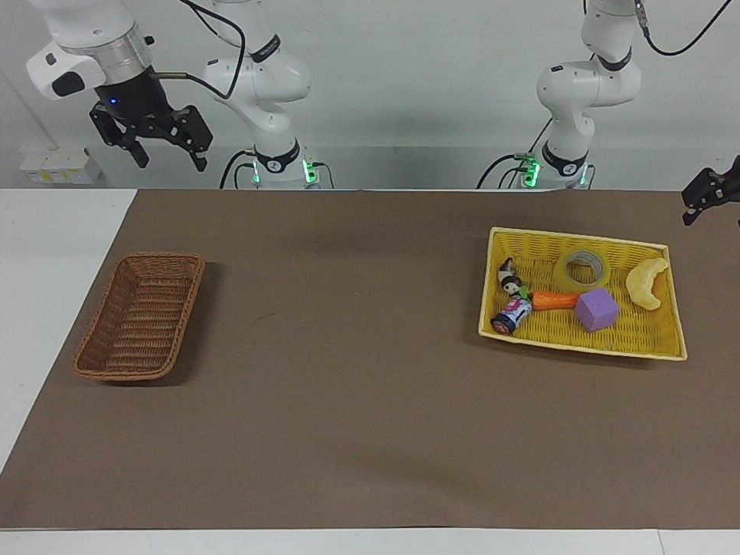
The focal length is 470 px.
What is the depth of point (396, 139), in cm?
188.2
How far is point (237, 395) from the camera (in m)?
0.909
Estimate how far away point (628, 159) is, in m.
1.987
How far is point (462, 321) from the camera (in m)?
1.016
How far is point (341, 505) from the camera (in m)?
0.798
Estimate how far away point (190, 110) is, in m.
0.632
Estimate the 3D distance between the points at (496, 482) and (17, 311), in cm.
105.0
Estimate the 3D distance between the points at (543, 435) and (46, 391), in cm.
94.7
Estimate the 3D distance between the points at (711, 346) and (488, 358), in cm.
47.0
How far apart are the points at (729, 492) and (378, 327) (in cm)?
70.0
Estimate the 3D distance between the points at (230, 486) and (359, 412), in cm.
25.1
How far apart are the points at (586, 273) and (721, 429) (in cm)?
39.6
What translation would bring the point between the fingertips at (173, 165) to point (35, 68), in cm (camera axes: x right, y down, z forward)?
-6.0, -6.3, -18.7
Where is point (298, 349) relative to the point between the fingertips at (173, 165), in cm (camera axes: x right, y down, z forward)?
12.7, 31.7, 25.7
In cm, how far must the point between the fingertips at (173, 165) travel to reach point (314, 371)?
45.4
